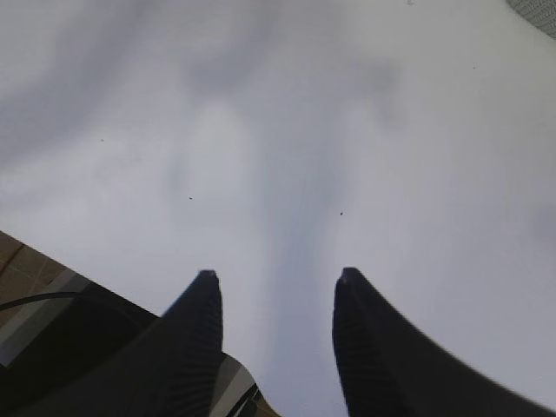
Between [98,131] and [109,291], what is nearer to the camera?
[98,131]

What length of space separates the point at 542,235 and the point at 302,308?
0.20 m

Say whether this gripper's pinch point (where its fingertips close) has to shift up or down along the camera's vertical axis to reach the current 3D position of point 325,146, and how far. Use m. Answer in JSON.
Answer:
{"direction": "up", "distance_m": 0.064}

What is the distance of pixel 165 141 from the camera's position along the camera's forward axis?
1.213 ft

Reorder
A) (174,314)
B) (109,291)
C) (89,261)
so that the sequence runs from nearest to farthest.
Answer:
(174,314) < (89,261) < (109,291)

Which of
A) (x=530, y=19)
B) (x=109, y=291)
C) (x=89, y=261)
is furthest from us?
(x=109, y=291)

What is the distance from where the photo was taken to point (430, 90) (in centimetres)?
35.2

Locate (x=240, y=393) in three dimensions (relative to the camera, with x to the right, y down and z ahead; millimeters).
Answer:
(-35, 175, 374)

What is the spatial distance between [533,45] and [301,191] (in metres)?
0.22

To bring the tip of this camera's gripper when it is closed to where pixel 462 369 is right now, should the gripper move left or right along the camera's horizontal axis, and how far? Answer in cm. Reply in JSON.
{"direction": "right", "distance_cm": 3.2}

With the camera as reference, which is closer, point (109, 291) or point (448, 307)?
point (448, 307)

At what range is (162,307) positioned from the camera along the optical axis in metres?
0.37

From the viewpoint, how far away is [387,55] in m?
0.35

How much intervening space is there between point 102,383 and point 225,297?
304mm

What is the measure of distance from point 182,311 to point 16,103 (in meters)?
0.38

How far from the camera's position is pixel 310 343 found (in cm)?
35.8

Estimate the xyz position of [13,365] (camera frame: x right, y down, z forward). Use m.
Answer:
(-0.296, 0.192, 0.477)

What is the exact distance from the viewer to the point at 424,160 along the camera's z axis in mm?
352

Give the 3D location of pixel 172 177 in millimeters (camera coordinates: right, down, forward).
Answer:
(-93, -13, 369)

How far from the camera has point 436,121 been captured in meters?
0.35

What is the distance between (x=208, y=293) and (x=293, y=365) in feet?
0.95

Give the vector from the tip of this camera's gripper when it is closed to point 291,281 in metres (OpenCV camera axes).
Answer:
(0.011, 0.049, 0.239)

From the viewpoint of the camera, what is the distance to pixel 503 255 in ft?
1.14

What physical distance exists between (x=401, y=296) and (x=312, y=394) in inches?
4.37

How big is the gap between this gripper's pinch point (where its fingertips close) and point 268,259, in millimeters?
243

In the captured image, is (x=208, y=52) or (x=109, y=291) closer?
(x=208, y=52)

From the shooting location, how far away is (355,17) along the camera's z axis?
357 mm
